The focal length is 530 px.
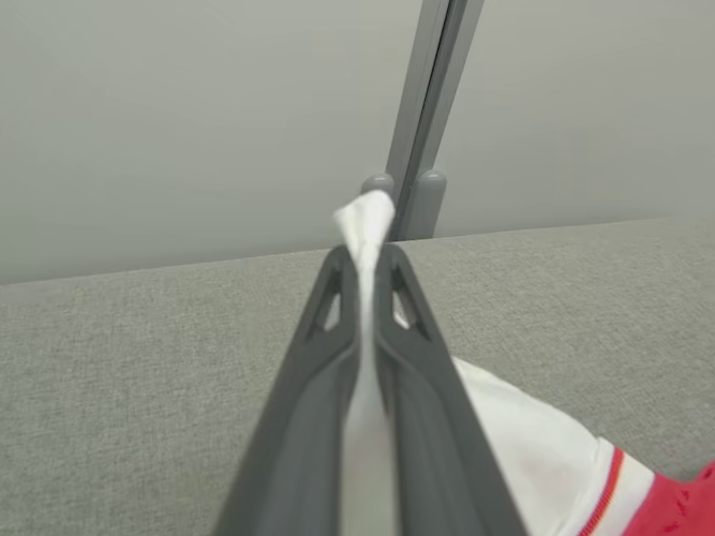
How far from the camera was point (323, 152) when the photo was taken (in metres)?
0.57

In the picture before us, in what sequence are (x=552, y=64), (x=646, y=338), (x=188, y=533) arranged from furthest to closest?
(x=552, y=64), (x=646, y=338), (x=188, y=533)

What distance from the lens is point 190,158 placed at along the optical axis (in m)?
0.54

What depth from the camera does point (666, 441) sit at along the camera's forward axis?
0.23 meters

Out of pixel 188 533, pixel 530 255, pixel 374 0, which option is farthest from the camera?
pixel 374 0

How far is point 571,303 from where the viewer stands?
0.30 meters

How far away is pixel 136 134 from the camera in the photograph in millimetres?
503

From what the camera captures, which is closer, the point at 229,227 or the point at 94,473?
the point at 94,473

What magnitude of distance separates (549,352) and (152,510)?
18.9 cm

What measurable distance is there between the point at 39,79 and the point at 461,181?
0.47 m

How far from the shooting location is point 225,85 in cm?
49.2

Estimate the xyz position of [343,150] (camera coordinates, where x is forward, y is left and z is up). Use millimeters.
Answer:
(579, 15, 132)

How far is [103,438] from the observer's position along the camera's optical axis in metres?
0.21

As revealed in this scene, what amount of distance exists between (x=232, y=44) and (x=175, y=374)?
1.130 ft

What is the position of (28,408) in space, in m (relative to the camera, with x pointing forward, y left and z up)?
(0.214, 0.130, -0.055)

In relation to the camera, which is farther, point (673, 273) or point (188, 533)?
point (673, 273)

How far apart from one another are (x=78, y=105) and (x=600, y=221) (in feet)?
2.32

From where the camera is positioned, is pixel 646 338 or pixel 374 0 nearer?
pixel 646 338

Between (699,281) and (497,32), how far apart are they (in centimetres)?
33.4

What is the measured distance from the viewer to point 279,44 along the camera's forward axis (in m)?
0.48

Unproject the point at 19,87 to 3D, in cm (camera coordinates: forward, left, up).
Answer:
(44.7, 29.1, 15.6)

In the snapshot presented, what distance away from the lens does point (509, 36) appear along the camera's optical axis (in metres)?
0.54

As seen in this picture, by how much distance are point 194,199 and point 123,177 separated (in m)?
0.07
